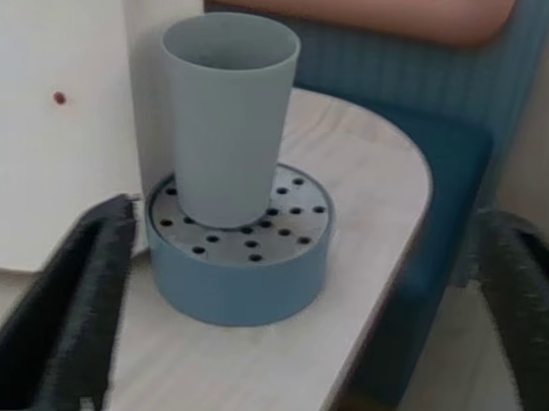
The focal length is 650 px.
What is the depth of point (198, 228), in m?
0.407
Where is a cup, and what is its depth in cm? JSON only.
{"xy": [231, 50], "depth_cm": 39.1}
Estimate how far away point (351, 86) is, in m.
1.359
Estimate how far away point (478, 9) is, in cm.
113.3
